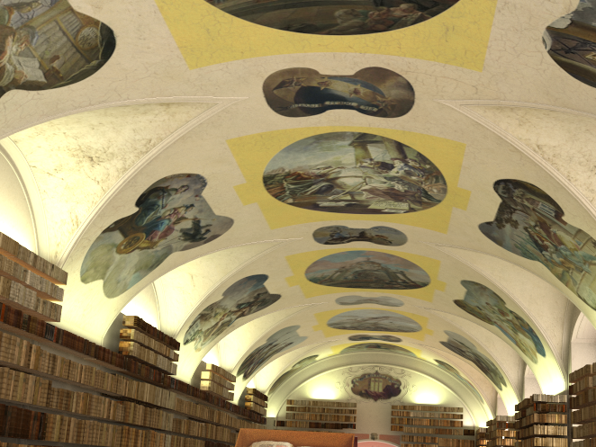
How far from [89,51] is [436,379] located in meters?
30.6

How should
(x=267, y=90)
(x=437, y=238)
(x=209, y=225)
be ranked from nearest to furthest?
1. (x=267, y=90)
2. (x=209, y=225)
3. (x=437, y=238)

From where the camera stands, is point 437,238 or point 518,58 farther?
point 437,238

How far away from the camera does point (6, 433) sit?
12.4m

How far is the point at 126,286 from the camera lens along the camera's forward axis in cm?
1774

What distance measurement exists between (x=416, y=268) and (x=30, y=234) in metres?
11.6

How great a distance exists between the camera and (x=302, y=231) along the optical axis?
19983 millimetres

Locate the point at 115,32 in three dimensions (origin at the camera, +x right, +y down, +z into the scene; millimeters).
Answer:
(-2361, -2465, 10711)

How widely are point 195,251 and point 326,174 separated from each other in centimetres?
417

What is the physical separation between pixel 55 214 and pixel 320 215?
6.47 meters

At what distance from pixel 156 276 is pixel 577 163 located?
9.91 m

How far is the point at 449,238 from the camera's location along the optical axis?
753 inches

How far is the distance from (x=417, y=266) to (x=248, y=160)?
28.4 feet

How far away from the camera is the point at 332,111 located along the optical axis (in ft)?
44.8

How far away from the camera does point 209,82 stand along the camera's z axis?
490 inches

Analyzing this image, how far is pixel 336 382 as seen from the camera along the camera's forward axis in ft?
127

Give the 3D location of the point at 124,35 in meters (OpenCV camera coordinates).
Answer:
(-2.27, -2.46, 10.82)

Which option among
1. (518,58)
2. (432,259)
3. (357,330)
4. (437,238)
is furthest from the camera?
(357,330)

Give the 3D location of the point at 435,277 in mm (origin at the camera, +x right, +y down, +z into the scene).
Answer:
(3991, 1566, 23026)

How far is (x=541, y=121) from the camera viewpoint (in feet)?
40.7

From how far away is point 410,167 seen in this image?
1562cm

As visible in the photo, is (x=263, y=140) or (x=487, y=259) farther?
(x=487, y=259)

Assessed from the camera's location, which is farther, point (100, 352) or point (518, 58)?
point (100, 352)
